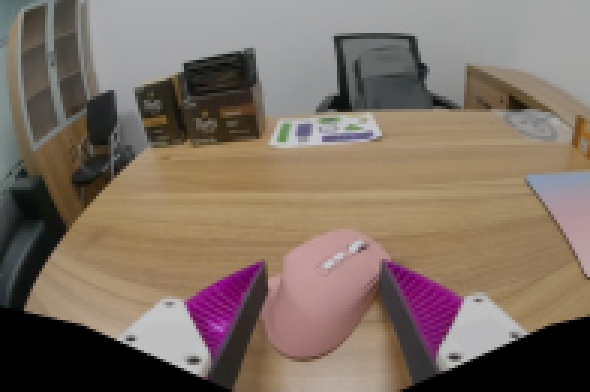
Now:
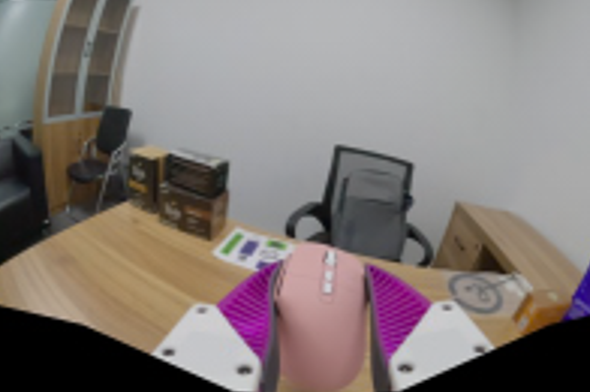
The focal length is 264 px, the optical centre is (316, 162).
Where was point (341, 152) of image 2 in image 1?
[341, 41]
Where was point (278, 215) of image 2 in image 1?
hidden
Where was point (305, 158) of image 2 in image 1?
[303, 62]
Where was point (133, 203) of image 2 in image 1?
[155, 144]
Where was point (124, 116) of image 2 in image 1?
[109, 98]
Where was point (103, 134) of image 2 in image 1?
[94, 127]
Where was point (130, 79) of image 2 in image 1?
[102, 65]
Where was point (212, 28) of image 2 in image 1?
out of view
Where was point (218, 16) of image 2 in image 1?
out of view
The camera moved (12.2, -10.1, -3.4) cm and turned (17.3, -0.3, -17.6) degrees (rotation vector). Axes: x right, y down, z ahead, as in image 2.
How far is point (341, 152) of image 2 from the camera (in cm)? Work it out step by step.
Match in image 1: (341, 41)
Lens distortion: too large to triangulate
Estimated depth ≈ 133.5 cm
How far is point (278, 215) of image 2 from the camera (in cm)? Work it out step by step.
Match in image 1: hidden, so can't triangulate
Estimated depth ≈ 184.5 cm
